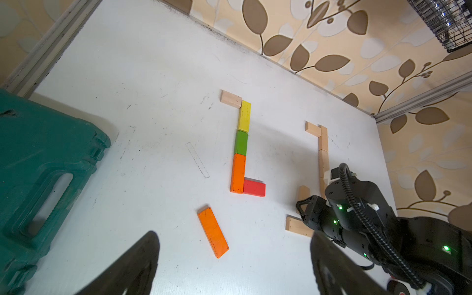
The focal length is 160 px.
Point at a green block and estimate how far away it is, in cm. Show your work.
Pixel: (241, 135)
Endpoints: (240, 154), (242, 131)
Span in the image = √((242 − 240)² + (154 − 131)²) = 23 px
True span ≈ 6.1 cm
Distance = focal length × true span / span in the image = 160 × 6.1 / 23 = 42.4 cm
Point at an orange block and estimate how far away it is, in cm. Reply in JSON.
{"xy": [217, 240], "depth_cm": 33.7}
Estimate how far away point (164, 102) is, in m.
0.39
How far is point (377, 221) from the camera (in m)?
0.22
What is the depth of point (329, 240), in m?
0.08
